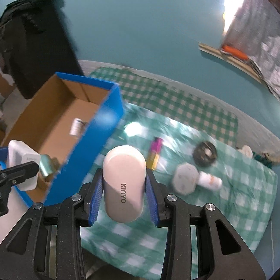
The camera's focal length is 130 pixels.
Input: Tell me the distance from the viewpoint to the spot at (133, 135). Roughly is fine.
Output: Somewhere near 33 centimetres.
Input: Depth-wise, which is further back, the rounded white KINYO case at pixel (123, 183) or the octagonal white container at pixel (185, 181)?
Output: the octagonal white container
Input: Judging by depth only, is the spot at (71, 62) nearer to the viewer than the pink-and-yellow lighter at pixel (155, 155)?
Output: No
